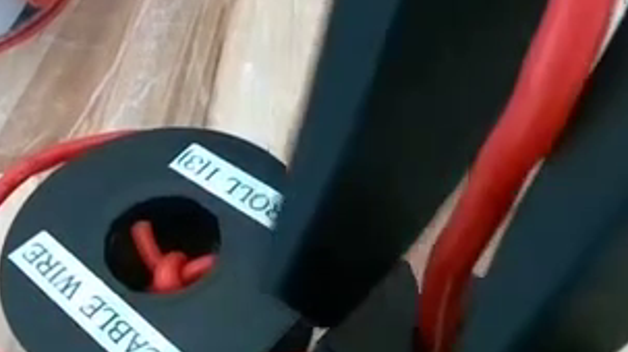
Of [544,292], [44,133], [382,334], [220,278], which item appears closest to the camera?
[544,292]

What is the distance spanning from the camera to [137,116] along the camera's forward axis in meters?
0.214

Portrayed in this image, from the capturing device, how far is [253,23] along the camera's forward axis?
243 mm

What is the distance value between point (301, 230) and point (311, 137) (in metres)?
0.010

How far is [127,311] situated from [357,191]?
0.276 feet

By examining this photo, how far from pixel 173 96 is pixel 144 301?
0.098 meters

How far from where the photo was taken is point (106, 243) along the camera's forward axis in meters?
0.148

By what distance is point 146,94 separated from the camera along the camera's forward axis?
0.221 meters

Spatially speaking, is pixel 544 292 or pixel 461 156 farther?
pixel 461 156

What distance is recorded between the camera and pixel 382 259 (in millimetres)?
74

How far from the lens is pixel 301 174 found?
6.9 cm

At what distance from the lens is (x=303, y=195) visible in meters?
0.068

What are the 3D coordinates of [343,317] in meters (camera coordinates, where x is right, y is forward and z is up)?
(0.003, 0.073, -0.015)

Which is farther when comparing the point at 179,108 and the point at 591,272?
the point at 179,108

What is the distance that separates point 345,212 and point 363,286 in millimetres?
10

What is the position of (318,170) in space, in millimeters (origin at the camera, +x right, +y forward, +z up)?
(0, 68, 1)

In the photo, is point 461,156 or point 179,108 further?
point 179,108

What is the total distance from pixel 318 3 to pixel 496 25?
0.174 metres

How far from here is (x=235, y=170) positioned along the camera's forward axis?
0.521 feet

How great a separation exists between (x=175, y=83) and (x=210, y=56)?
0.017 m

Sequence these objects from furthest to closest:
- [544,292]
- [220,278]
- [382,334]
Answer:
1. [220,278]
2. [382,334]
3. [544,292]

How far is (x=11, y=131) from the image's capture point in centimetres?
20.9

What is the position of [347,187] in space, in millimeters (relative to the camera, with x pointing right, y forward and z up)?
(3, 68, -1)
